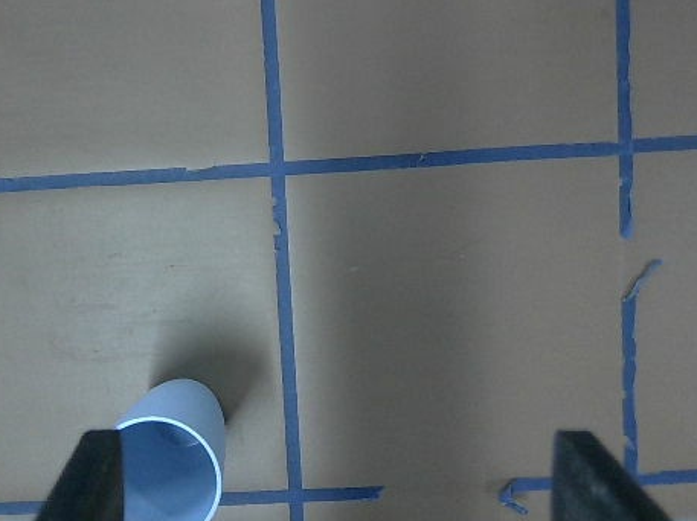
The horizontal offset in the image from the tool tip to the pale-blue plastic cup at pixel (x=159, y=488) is 9.2 cm left.
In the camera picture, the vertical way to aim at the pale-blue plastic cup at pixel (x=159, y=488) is down.
